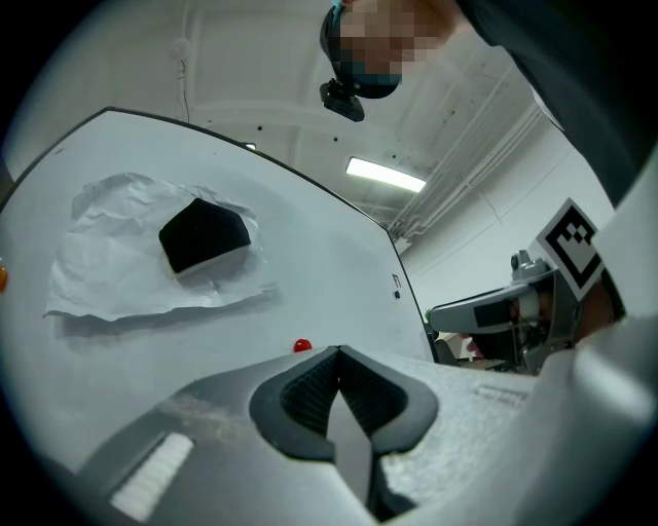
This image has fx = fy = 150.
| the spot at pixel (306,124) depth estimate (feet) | 6 |
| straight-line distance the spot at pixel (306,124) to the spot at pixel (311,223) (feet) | 8 |
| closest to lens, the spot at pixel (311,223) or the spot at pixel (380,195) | spot at pixel (311,223) |
